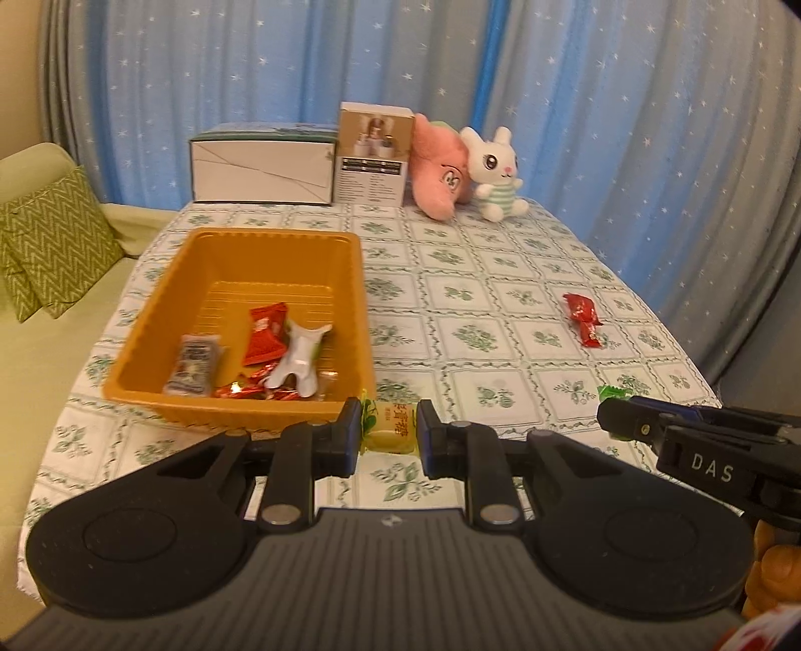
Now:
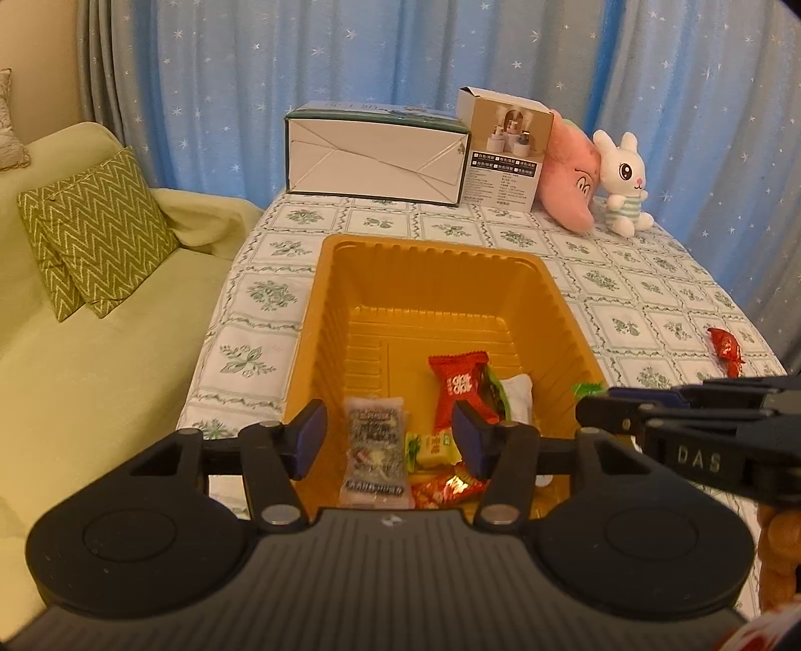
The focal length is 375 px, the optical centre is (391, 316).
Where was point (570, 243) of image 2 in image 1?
[429, 229]
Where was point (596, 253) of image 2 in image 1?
[454, 236]
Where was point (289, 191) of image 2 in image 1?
[195, 201]
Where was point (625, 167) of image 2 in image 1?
[489, 157]
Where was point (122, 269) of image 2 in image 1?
[74, 275]
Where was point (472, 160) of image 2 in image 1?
[342, 165]
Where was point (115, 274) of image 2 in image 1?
[67, 280]
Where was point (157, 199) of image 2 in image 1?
[104, 212]
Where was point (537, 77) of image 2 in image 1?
[425, 85]
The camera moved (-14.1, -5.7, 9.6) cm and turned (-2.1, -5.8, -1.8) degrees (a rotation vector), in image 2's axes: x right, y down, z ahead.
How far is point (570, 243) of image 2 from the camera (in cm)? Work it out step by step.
Match in image 1: (429, 229)
Lens distortion: too large to triangulate
Depth by eye ≈ 52.1 cm
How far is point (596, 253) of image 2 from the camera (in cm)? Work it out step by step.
Match in image 1: (454, 236)
Lens distortion: too large to triangulate
Depth by eye ≈ 50.7 cm
